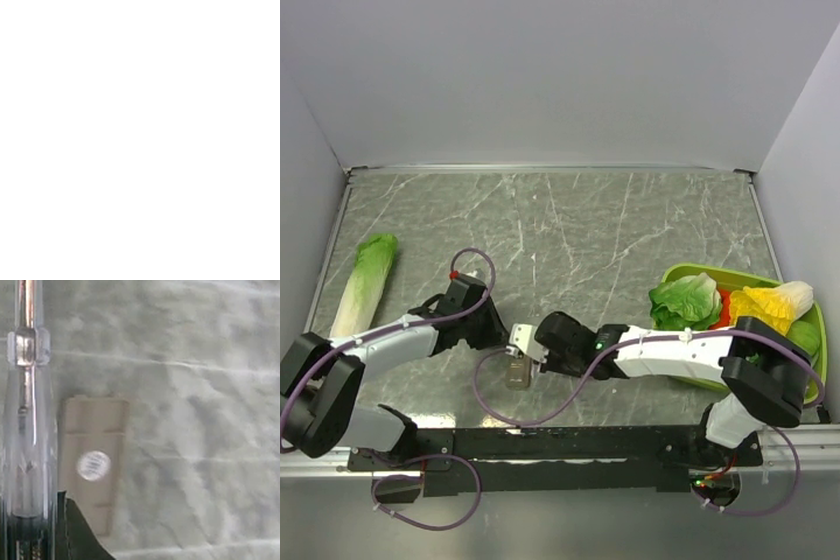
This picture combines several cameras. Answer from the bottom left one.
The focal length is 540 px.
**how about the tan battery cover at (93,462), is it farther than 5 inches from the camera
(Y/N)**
Y.

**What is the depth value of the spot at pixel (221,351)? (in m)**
Depth: 0.198 metres.

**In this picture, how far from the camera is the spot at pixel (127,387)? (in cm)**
I'd estimate 18.6 centimetres.

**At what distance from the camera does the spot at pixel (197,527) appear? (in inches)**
About 8.8 inches from the camera.

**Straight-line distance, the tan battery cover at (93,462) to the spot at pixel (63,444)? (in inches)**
The distance is about 0.5 inches.

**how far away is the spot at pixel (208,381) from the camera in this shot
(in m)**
0.200 metres or so.

